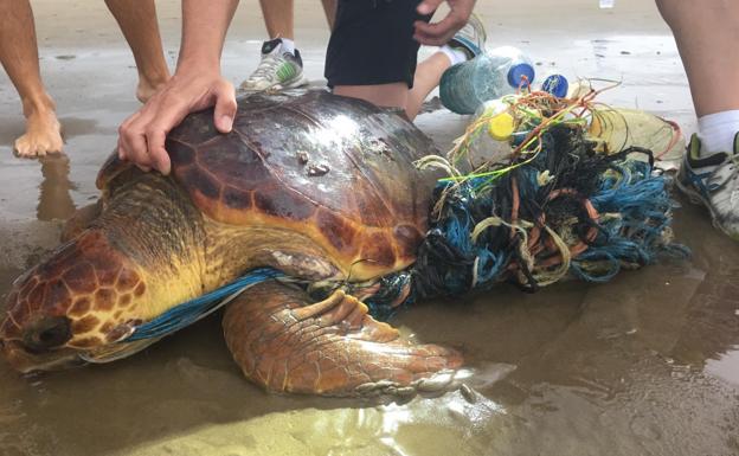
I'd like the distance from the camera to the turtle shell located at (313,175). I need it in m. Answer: 1.355 m, roughly.
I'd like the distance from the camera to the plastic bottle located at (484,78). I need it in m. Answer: 2.049 m, roughly.
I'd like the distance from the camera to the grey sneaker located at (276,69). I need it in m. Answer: 2.364 m, roughly.
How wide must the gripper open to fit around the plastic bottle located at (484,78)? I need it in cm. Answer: Roughly 10.3 cm.
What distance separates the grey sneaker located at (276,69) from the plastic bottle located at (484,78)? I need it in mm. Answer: Around 607 mm, point to point.
